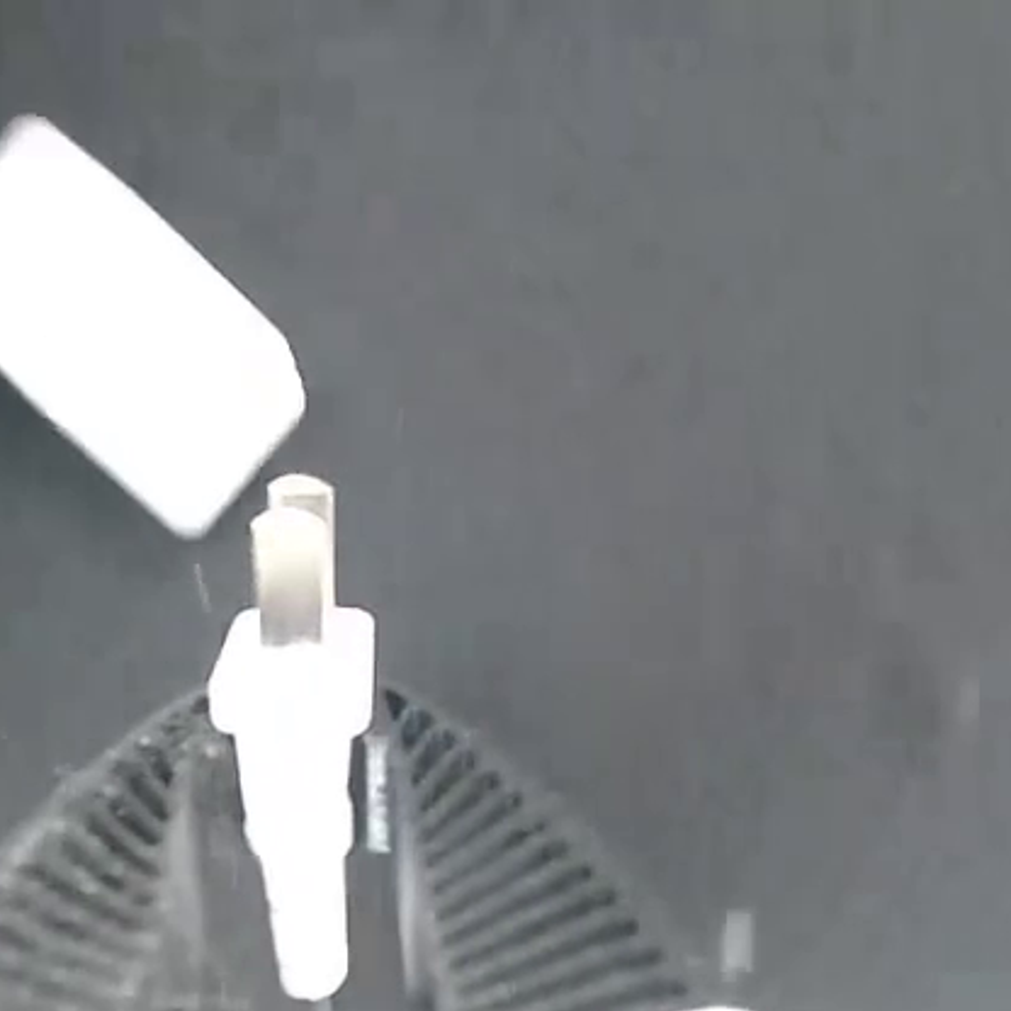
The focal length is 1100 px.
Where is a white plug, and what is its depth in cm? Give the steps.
Pixel: (64, 278)
Edges: (17, 388), (171, 226)
Size in pixels = √((171 - 17)² + (388 - 226)²) = 224 px
Real size ≈ 3.4 cm
Distance from the camera = focal length · real size / size in pixels = 1100 · 3.4 / 224 = 16.7 cm
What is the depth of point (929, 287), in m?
0.219
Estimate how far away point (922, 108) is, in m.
0.216
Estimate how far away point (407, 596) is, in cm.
19.2
